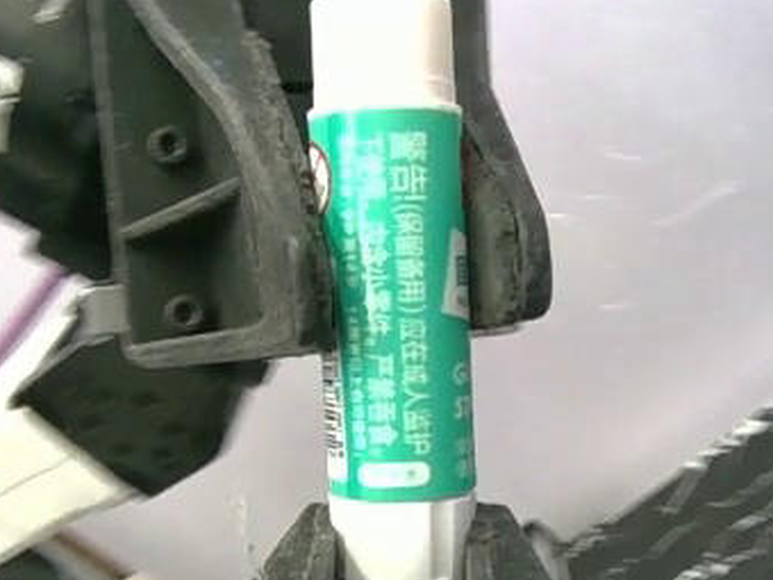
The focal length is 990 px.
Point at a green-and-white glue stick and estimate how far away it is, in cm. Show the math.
Position in the image: (401, 481)
Edge pixels: (338, 288), (467, 282)
Size in pixels = sqrt((467 - 338)^2 + (288 - 282)^2) = 129 px
True size: about 1.6 cm
Depth = focal length * true size / size in pixels = 990 * 1.6 / 129 = 12.3 cm
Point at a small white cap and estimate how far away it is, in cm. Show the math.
Position in the image: (383, 19)
Edge pixels: (313, 46), (452, 40)
Size in pixels = sqrt((452 - 313)^2 + (46 - 40)^2) = 139 px
True size: about 1.7 cm
Depth = focal length * true size / size in pixels = 990 * 1.7 / 139 = 12.1 cm
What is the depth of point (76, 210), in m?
0.267
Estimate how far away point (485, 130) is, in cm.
13.4
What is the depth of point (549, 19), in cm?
61.8
